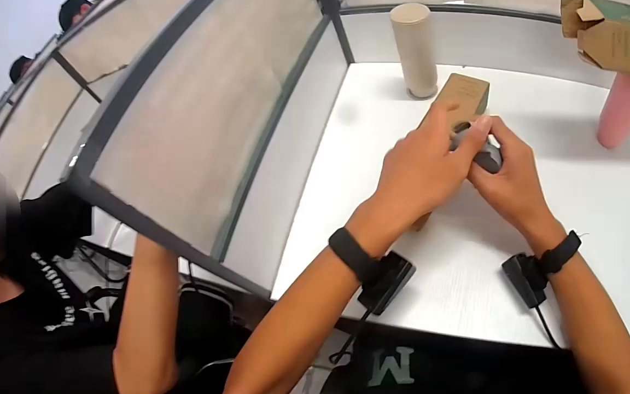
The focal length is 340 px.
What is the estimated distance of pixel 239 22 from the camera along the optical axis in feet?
1.180

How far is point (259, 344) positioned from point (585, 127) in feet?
1.897

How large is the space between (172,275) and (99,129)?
0.630ft

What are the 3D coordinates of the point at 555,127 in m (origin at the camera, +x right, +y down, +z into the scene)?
(0.381, -0.125, 0.436)

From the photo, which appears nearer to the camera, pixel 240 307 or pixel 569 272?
pixel 569 272

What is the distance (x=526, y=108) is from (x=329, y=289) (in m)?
0.439

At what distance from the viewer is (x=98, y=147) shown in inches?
8.59

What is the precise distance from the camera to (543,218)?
310 millimetres

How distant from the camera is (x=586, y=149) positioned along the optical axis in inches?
16.00

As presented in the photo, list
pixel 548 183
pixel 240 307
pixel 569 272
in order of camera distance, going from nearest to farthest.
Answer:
pixel 569 272, pixel 548 183, pixel 240 307

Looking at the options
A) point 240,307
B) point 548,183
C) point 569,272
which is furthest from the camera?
point 240,307

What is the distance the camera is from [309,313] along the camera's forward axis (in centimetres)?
29.7

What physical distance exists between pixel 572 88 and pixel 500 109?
171 millimetres

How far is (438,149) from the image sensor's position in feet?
1.041

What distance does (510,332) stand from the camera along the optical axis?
34.1 cm

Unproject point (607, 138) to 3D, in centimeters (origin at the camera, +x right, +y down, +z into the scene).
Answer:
(45.7, -11.1, 38.2)

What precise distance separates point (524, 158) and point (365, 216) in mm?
193

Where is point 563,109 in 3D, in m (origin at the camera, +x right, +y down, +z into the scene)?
(0.413, -0.164, 0.444)

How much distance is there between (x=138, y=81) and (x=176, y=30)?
63 mm

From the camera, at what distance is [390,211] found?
0.310 meters

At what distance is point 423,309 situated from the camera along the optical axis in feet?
1.263
